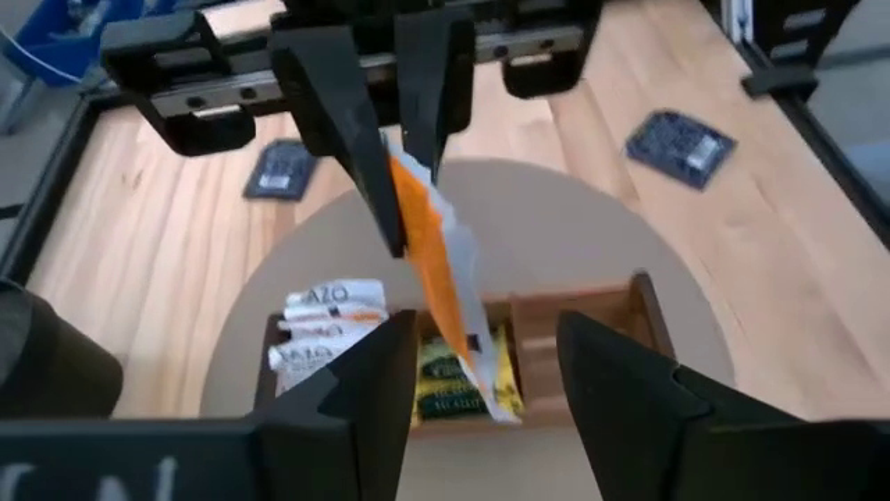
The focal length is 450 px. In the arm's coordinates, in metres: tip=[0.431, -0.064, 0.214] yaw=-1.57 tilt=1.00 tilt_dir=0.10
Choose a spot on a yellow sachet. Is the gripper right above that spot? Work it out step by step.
Yellow sachet: at (448, 376)
Spot straight below the gripper: (519, 487)
Gap right in the picture ≈ -0.033 m
Gap up in the picture ≈ 0.046 m
Picture right, in the arm's axes = (cos(yaw), sin(yaw)) = (cos(-1.57), sin(-1.57)) = (0.001, -1.000)
Picture up, in the arm's axes = (-sin(yaw), cos(yaw)) = (1.000, 0.001)
Move = gap right * picture right + gap up * picture up = -0.033 * (0.001, -1.000) + 0.046 * (1.000, 0.001) = (0.046, 0.033) m
Target = tip + move = (0.431, -0.064) + (0.046, 0.033) = (0.477, -0.031) m
Length of the move = sqrt(0.046^2 + 0.033^2) = 0.057 m
Lined up (within 0.02 m)? 0.057 >= 0.02, so no
